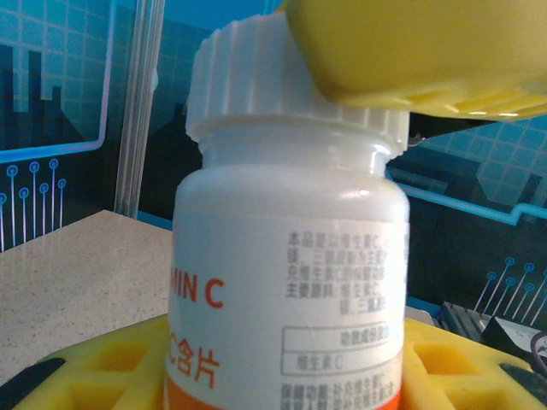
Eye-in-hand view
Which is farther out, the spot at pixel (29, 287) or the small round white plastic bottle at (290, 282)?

spot at pixel (29, 287)

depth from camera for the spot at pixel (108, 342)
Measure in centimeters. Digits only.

6.7

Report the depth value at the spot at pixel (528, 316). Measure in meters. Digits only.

0.662

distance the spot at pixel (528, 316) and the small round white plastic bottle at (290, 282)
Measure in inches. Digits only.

32.5

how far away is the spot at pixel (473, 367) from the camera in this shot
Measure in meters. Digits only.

0.061

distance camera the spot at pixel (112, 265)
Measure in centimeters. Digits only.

54.0

